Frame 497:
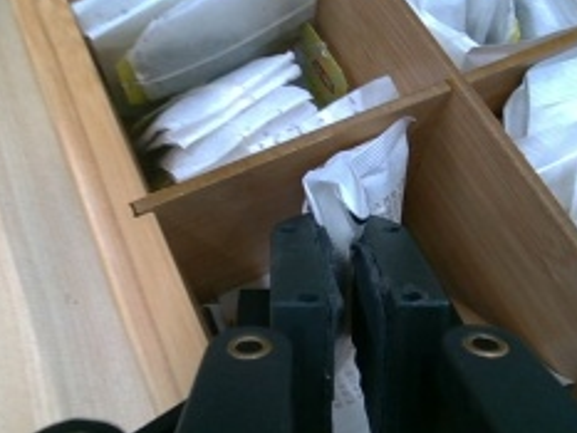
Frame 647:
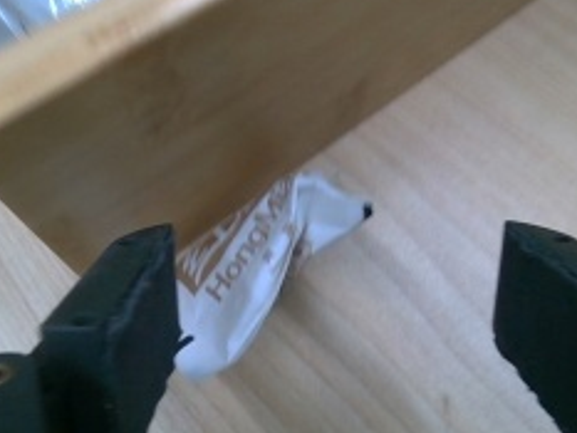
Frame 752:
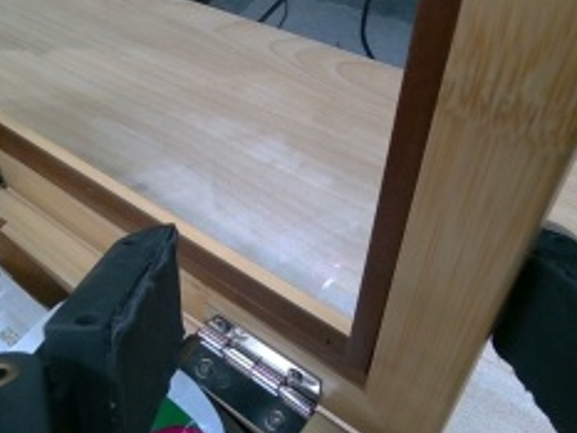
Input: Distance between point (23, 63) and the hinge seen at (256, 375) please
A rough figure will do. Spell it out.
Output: Thirty-one centimetres.
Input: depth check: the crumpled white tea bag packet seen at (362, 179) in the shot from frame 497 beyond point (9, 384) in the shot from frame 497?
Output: No.
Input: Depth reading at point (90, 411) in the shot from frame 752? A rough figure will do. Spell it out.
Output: Seven centimetres.
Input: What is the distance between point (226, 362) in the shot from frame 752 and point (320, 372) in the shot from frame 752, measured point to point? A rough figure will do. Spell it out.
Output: Three centimetres.
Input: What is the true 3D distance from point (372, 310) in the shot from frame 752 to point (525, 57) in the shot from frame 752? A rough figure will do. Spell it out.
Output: Six centimetres.
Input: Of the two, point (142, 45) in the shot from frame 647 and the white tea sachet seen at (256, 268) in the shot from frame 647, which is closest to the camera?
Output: Point (142, 45) in the shot from frame 647.
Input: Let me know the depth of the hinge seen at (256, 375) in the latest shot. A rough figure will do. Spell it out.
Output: Fourteen centimetres.
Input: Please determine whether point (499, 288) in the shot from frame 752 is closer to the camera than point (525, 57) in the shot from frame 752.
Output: No.
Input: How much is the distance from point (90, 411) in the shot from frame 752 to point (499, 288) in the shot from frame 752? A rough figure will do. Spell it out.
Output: Six centimetres.
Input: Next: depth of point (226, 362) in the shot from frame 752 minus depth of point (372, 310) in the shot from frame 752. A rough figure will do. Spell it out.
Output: Four centimetres.
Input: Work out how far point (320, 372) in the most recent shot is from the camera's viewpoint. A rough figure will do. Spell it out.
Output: Thirteen centimetres.
